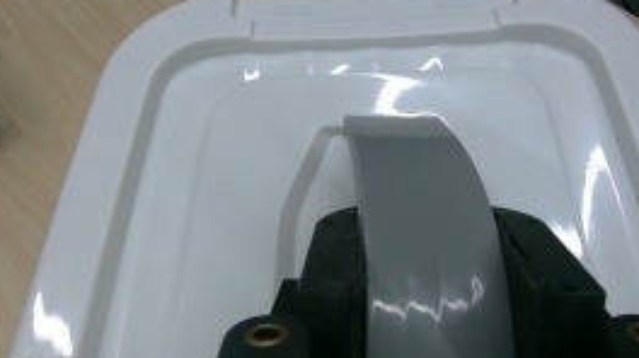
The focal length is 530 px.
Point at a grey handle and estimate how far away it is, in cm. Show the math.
Location: (424, 276)
Endpoints: (367, 312), (510, 308)
Size in pixels = √((510 - 367)² + (312 - 308)²) = 143 px
Actual size ≈ 2.3 cm
Depth = focal length × actual size / size in pixels = 530 × 2.3 / 143 = 8.5 cm
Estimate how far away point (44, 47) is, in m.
0.368
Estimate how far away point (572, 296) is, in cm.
7.4
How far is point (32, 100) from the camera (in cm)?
34.4
